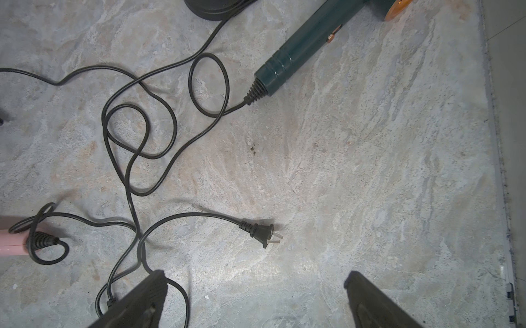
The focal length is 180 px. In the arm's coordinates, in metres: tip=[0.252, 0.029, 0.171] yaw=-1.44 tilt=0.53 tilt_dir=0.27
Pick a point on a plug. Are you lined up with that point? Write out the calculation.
Plug: pixel (262, 233)
Where the gripper would land: (266, 220)
Error right in the picture ≈ -0.005 m
Error up in the picture ≈ -0.012 m
Picture right, in the arm's axes = (cos(yaw), sin(yaw)) = (cos(-1.44), sin(-1.44)) = (0.130, -0.991)
Picture up, in the arm's axes = (-sin(yaw), cos(yaw)) = (0.991, 0.130)
Move = error right × picture right + error up × picture up = -0.005 × (0.130, -0.991) + (-0.012) × (0.991, 0.130) = (-0.013, 0.003) m
Target = tip + move = (0.252, 0.029) + (-0.013, 0.003) = (0.239, 0.032) m
Distance to move = √((-0.013)² + 0.003²) = 0.013 m
Lined up (within 0.02 m)? 0.013 < 0.02, so yes
